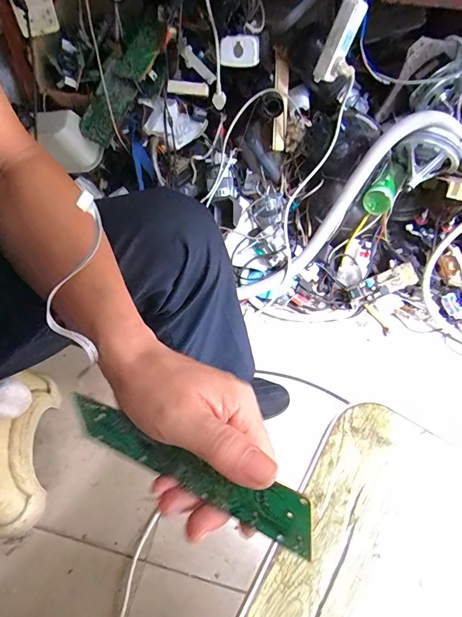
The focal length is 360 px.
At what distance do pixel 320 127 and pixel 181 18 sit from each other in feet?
1.29

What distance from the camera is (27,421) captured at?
613mm

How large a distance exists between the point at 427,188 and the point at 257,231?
16.99 inches

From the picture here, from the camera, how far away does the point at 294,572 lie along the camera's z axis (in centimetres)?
22.5

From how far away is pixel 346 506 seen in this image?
25.1 cm

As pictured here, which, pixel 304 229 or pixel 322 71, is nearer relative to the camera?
pixel 322 71

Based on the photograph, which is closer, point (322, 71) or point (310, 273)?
point (322, 71)

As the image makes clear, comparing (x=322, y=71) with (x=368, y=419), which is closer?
(x=368, y=419)

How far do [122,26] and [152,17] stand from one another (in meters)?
0.07

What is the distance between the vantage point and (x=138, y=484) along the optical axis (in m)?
0.64

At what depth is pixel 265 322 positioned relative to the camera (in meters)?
0.94

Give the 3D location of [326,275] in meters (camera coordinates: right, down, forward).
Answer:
(0.266, -0.091, 0.998)

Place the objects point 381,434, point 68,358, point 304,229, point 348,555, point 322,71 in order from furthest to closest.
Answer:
1. point 304,229
2. point 68,358
3. point 322,71
4. point 381,434
5. point 348,555

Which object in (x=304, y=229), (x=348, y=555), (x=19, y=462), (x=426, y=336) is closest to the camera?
(x=348, y=555)

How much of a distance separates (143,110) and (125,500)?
0.84 meters

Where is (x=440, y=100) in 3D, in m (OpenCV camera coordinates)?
(0.500, -0.496, 0.861)

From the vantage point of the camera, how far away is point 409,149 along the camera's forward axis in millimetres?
848

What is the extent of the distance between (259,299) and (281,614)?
0.76 m

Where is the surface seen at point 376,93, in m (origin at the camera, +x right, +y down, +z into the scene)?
(0.375, -0.552, 0.927)

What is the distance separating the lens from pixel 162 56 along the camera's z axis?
799 mm

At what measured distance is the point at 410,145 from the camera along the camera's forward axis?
0.83m

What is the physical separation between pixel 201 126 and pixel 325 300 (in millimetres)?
577

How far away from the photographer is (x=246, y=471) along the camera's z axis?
18.3 cm
